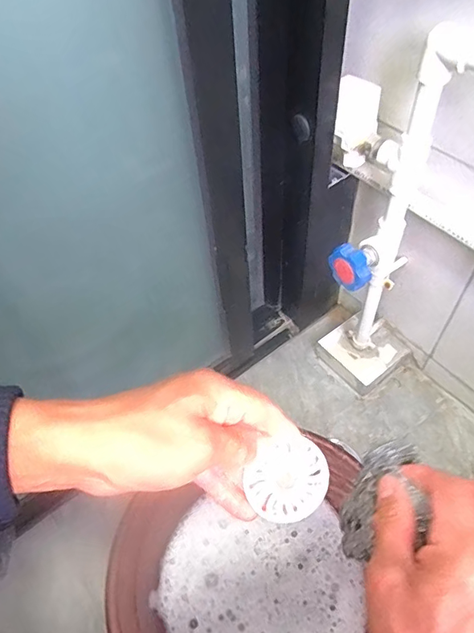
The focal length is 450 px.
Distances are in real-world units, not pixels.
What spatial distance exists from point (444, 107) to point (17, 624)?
2.510 ft

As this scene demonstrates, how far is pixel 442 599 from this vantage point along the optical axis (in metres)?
0.224

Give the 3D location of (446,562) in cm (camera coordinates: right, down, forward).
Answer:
(10.7, 12.6, 23.2)

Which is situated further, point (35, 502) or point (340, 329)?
point (340, 329)

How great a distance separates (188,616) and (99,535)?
0.152m

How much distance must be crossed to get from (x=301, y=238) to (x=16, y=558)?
577mm

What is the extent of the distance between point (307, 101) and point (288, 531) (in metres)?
0.510

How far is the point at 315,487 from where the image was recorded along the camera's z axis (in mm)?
315

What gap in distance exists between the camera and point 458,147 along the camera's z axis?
1.527 ft

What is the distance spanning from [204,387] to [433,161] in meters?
0.379

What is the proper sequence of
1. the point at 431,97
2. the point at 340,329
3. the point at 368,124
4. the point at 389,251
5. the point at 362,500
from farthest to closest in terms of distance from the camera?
the point at 340,329
the point at 389,251
the point at 368,124
the point at 431,97
the point at 362,500

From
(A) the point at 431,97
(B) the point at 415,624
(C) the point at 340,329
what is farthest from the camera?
(C) the point at 340,329

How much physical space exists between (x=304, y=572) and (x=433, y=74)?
1.810ft

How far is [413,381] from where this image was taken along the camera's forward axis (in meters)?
0.713

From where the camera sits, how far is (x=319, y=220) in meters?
0.604

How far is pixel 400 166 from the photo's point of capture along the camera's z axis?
0.470m

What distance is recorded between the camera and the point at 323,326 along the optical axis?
30.64 inches

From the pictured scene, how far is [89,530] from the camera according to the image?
599 millimetres

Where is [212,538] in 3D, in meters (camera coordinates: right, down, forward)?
(-0.031, 0.282, 0.577)

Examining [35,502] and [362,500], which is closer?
[362,500]

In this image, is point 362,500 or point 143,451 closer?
point 143,451

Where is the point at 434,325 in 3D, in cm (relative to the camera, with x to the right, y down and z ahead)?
(28.2, 1.3, 64.5)

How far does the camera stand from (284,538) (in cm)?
57.2
